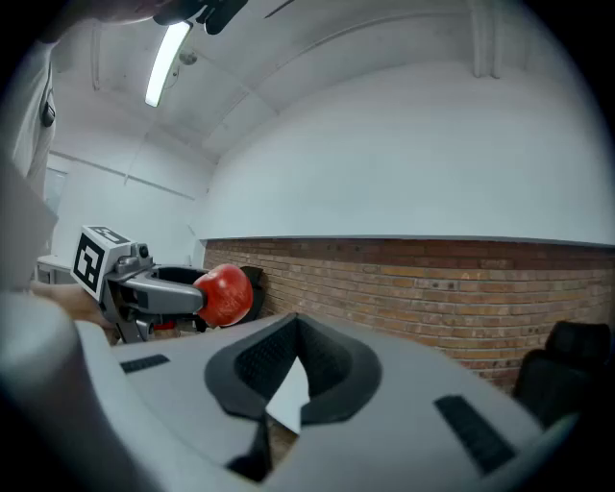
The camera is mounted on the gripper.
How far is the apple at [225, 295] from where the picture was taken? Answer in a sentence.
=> Relative to the camera, the apple at [225, 295] sits at a depth of 13.8 cm.
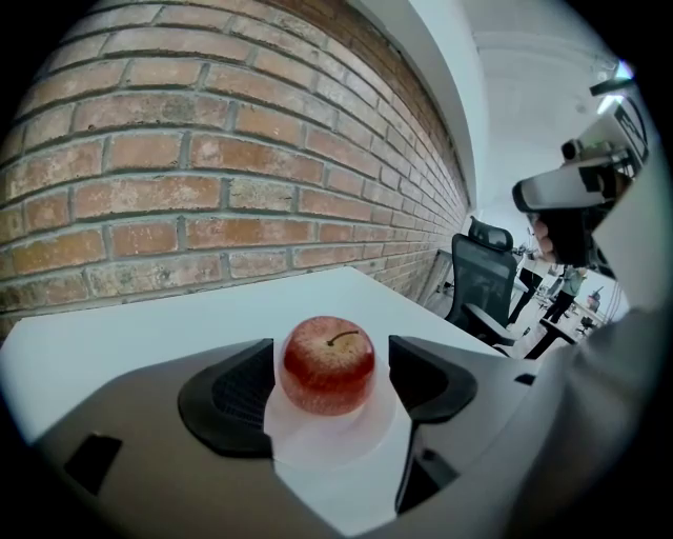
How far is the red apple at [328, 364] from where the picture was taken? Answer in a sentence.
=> Relative to the camera, the red apple at [328, 364] sits at a depth of 7.1 cm.
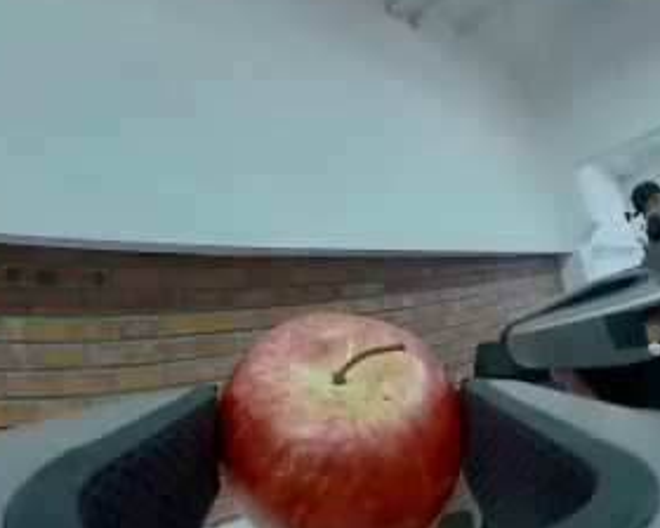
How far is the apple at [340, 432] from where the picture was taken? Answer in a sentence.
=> Relative to the camera, the apple at [340, 432] sits at a depth of 7.8 cm.
